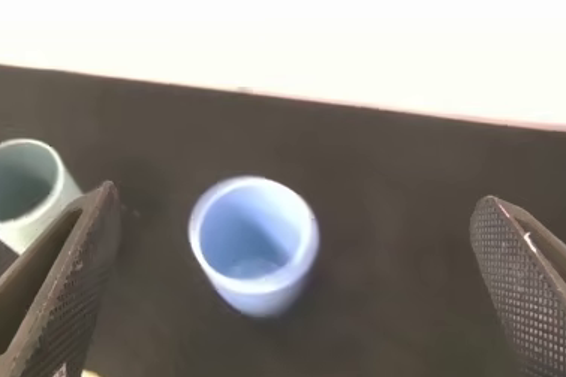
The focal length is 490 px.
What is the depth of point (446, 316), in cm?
39.3
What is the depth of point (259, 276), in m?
0.411
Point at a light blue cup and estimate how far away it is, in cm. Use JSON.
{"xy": [253, 226], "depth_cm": 37.4}
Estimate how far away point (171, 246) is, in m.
0.424
